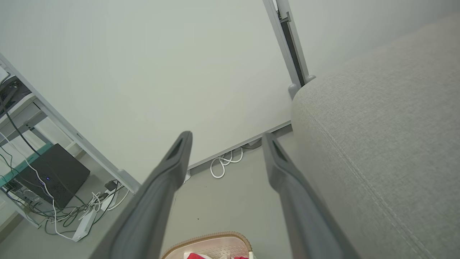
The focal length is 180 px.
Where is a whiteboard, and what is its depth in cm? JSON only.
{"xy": [151, 69], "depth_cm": 67.9}
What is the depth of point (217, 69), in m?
0.692
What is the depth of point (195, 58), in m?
0.666
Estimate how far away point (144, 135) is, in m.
0.827
